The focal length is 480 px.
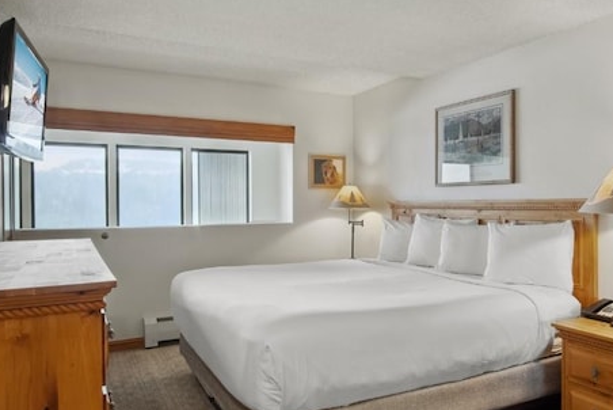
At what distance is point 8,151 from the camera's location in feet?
8.40

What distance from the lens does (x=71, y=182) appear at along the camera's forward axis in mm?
4642

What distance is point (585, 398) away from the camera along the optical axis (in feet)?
8.08

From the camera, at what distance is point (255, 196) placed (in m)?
5.56

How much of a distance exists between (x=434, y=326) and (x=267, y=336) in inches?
34.3

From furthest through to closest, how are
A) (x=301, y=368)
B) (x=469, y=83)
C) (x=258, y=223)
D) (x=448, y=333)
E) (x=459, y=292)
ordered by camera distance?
(x=258, y=223) > (x=469, y=83) > (x=459, y=292) > (x=448, y=333) > (x=301, y=368)

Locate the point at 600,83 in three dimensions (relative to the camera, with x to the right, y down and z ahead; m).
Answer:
(1.89, -0.78, 3.00)

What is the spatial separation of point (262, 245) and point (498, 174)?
257 centimetres

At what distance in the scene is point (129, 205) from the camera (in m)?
4.89

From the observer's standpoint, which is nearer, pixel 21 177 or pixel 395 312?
pixel 395 312

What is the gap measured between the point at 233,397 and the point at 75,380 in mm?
1232

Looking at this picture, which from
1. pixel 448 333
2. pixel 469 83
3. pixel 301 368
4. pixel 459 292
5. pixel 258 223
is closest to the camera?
pixel 301 368

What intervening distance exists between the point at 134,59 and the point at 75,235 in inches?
65.1

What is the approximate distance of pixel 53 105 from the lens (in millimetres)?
4334

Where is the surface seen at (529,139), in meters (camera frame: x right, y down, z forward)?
(1.66, -0.49, 3.49)

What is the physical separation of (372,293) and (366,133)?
2.95 m

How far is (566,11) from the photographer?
291 cm

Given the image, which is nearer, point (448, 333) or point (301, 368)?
point (301, 368)

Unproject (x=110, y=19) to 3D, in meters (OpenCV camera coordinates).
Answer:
(-1.29, -1.22, 3.23)

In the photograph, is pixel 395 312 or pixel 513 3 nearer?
pixel 395 312

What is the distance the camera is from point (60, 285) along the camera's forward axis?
1.22 meters

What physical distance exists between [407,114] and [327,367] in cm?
330

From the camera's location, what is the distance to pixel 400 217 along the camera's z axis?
15.9 feet
